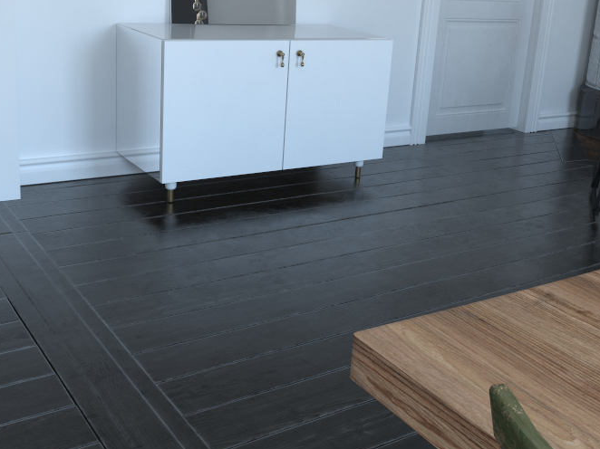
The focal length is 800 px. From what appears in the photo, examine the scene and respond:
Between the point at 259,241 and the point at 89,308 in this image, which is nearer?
the point at 89,308

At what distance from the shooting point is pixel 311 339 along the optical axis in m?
2.48

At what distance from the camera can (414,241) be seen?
131 inches

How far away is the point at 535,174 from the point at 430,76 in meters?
0.89

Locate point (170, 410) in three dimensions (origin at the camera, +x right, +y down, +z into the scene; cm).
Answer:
(-33, 47, 210)

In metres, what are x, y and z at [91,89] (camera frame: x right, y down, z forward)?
(-0.97, -0.63, 3.74)

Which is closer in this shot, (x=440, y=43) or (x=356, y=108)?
(x=356, y=108)

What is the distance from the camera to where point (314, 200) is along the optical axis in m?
3.75

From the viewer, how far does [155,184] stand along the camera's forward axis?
3.84 m

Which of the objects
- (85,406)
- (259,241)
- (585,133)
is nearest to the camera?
(85,406)

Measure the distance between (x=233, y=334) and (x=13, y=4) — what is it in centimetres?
172

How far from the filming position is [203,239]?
3.22 meters

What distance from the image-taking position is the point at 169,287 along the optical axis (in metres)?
2.78

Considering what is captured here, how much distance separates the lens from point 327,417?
210 centimetres

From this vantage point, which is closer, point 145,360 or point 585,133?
point 145,360

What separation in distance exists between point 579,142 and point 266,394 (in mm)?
3792

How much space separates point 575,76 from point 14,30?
3.90 m

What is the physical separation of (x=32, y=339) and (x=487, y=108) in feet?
12.1

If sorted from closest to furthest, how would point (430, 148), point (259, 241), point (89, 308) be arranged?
point (89, 308) → point (259, 241) → point (430, 148)

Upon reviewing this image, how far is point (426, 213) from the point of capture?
368 cm

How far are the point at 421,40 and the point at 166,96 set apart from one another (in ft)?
6.32

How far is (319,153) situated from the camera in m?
3.86

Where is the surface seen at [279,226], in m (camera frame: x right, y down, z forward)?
(-0.08, 0.01, 3.40)
